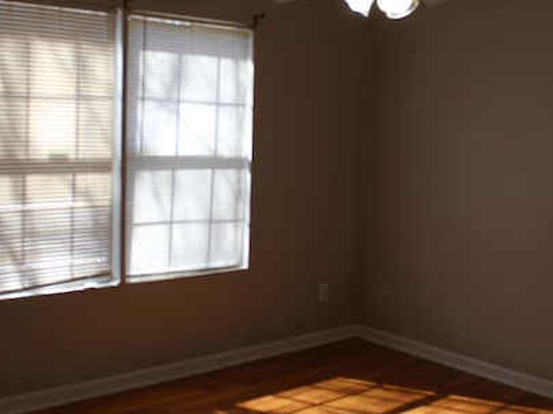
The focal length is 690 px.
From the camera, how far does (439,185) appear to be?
4556 mm

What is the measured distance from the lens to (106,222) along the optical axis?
3782 millimetres

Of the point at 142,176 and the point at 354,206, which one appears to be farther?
the point at 354,206

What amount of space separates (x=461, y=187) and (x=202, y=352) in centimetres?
193

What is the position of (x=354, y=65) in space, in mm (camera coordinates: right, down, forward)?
(553, -1006, 4877)

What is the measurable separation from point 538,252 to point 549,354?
22.9 inches

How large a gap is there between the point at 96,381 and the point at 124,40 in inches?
73.6

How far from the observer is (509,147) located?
4161mm

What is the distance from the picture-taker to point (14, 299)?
3.45m

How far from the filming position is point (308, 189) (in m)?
4.71

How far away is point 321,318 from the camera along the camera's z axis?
493 cm

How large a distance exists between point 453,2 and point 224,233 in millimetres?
2055

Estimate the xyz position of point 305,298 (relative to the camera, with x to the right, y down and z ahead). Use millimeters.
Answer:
(197, 628, 4803)

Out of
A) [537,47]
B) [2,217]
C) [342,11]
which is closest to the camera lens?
[2,217]

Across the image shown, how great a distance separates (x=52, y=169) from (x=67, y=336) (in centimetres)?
90

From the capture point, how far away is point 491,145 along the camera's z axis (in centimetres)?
425

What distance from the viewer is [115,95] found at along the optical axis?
3.73 meters

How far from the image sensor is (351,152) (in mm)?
4946

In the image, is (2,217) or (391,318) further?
(391,318)

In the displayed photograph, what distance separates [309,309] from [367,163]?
112 centimetres

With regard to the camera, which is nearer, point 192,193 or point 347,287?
point 192,193

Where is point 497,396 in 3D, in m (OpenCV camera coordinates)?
(1.25, 1.08, 4.02)

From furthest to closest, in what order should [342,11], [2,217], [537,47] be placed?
1. [342,11]
2. [537,47]
3. [2,217]
